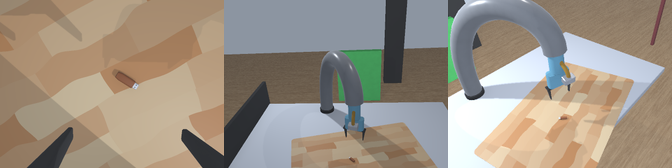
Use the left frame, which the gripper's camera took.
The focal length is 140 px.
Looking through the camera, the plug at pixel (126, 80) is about 19.9 centimetres away.
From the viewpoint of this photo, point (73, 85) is 20.8 centimetres away.
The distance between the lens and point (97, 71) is 20.5 centimetres.
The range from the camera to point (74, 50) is 20.1 centimetres.
